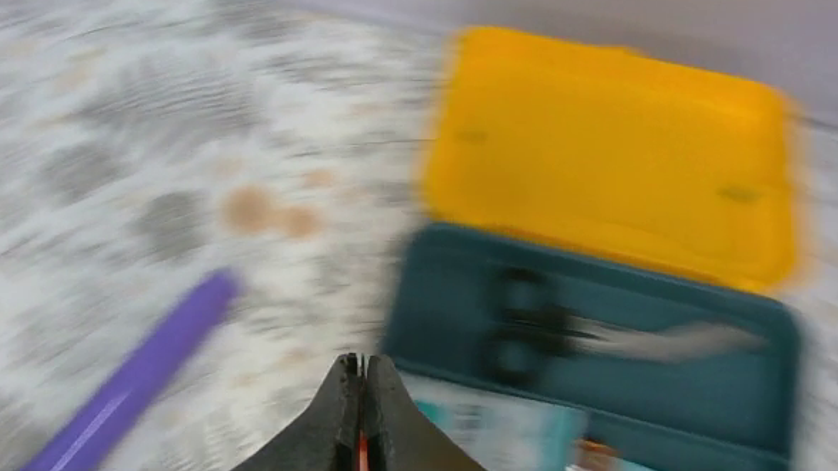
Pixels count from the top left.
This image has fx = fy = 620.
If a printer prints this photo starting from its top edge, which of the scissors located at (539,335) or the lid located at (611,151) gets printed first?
The lid.
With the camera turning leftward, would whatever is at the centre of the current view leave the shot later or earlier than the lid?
Later.
